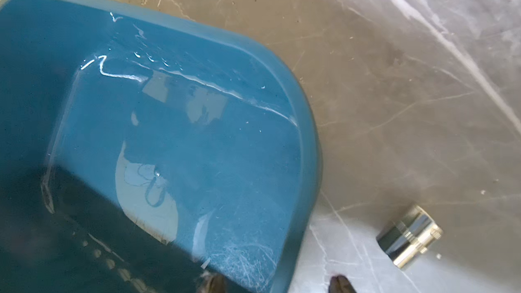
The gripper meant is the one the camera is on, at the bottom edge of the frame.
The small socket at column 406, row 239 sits seven centimetres from the gripper's fingertips.
